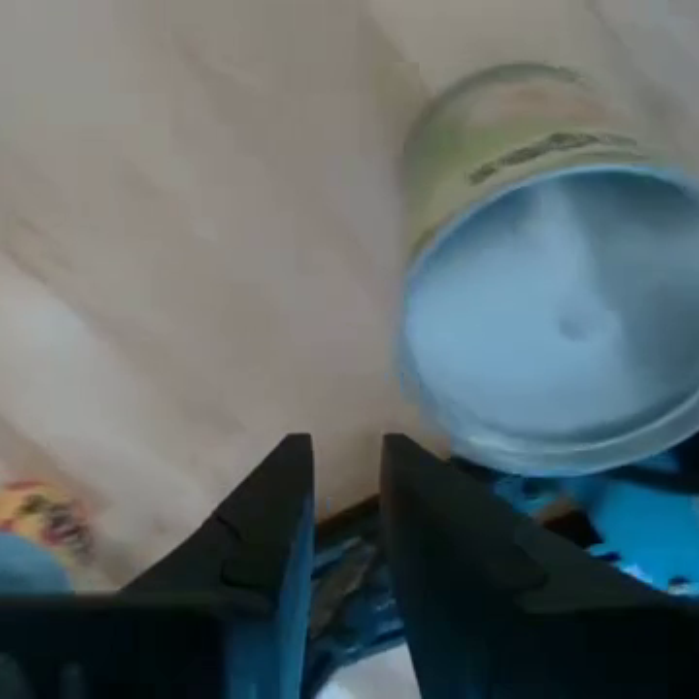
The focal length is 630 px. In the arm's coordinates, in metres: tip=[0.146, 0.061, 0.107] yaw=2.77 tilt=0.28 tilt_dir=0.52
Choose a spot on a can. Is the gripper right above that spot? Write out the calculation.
Can: pixel (595, 284)
Where the gripper would land: (391, 203)
Gap right in the picture ≈ 0.045 m
Gap up in the picture ≈ 0.015 m (measured in the arm's xy plane; from this camera angle, the point appears below the landing spot)
Picture right, in the arm's axes = (cos(yaw), sin(yaw)) = (cos(2.77), sin(2.77)) = (-0.932, 0.363)
Picture up, in the arm's axes = (-sin(yaw), cos(yaw)) = (-0.363, -0.932)
Move = gap right · picture right + gap up · picture up = 0.045 · (-0.932, 0.363) + 0.015 · (-0.363, -0.932) = (-0.047, 0.002) m
Goal = tip + move = (0.146, 0.061) + (-0.047, 0.002) = (0.099, 0.063) m
Length of the move = √((-0.047)² + 0.002²) = 0.047 m
Lined up (within 0.02 m)? 0.047 ≥ 0.02, so no
